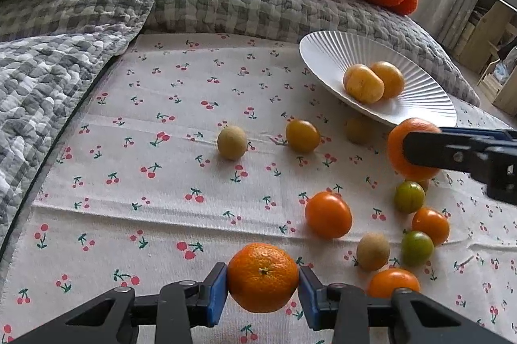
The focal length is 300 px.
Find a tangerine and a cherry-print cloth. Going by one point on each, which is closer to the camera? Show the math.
Tangerine: at (261, 272), depth: about 13.5 cm
Cherry-print cloth: at (139, 202), depth: about 20.2 cm
Depths: 13.5 < 20.2
Answer: tangerine
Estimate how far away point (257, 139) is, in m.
0.263
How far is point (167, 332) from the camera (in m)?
0.071
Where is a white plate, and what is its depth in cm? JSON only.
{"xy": [327, 52], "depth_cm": 34.1}
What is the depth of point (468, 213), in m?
0.267
